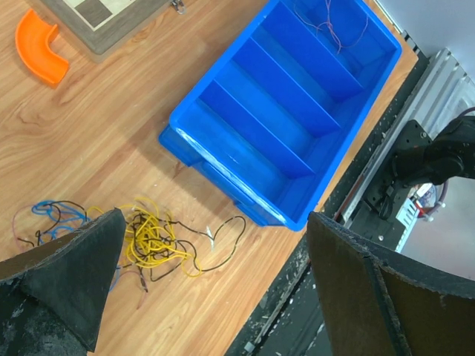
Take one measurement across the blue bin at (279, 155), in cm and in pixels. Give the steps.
Actual size ≈ 19.6 cm
Edges: (230, 46), (349, 144)
Size in the image = √((349 − 230)² + (144 − 46)²) = 154 px
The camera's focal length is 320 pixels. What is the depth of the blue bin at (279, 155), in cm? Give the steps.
Distance = focal length × actual size ÷ size in the image = 320 × 19.6 ÷ 154 = 40.7 cm
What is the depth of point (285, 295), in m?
0.46
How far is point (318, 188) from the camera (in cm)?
39.2
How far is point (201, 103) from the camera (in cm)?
43.5
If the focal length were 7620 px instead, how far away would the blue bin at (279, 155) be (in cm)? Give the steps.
Distance = focal length × actual size ÷ size in the image = 7620 × 19.6 ÷ 154 = 969.8 cm
